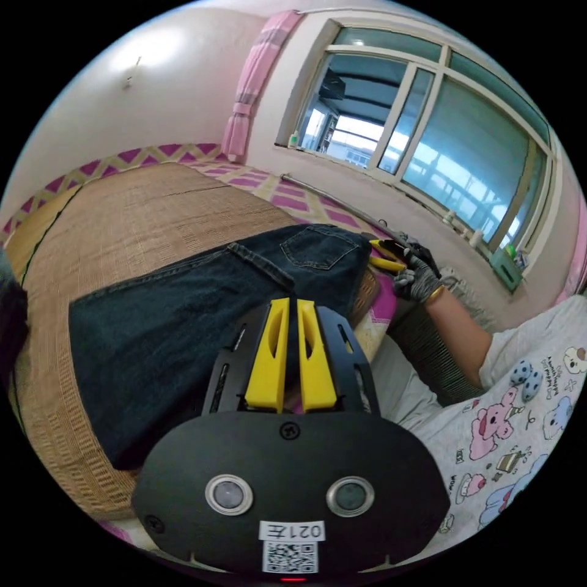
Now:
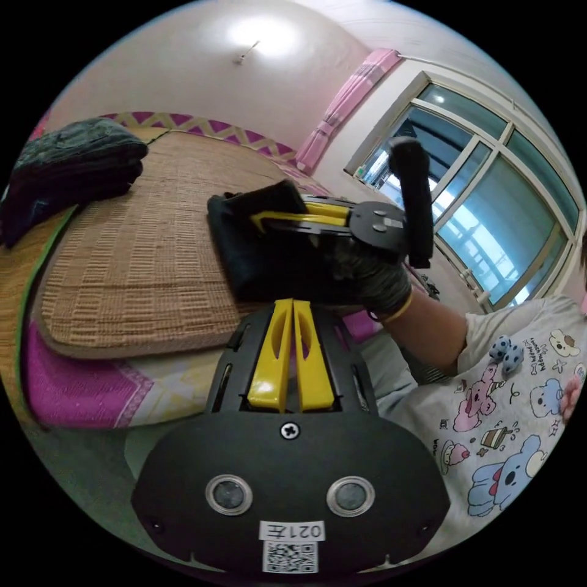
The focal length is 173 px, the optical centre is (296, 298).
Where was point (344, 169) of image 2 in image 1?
[275, 143]
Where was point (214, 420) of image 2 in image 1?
on the gripper
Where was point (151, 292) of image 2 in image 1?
out of view
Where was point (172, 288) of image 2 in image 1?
out of view
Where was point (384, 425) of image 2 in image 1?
on the gripper
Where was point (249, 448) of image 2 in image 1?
on the gripper
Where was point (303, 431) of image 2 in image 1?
on the gripper
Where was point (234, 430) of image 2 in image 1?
on the gripper
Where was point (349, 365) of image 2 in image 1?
on the gripper
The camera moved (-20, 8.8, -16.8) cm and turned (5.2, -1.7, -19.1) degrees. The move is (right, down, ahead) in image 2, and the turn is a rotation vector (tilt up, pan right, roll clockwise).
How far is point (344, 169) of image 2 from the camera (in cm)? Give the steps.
Match in image 1: (275, 143)
Lens distortion: too large to triangulate
Depth ≈ 143.9 cm
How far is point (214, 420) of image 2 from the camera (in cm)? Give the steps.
Match in image 1: it moves with the camera, so can't triangulate
Depth ≈ 4.7 cm
